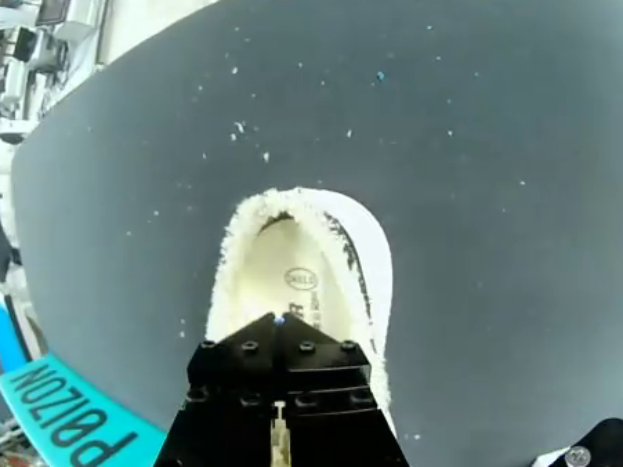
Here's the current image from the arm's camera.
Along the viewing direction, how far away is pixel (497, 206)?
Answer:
13 cm
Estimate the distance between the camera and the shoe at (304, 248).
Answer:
13 cm
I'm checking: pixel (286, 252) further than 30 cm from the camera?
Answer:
no
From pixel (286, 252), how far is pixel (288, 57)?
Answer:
11 cm
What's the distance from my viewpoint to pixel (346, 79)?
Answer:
14 cm
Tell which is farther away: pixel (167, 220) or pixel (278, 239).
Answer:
pixel (167, 220)
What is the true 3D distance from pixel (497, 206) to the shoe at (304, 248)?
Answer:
10 cm
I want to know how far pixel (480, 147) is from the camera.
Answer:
13 cm
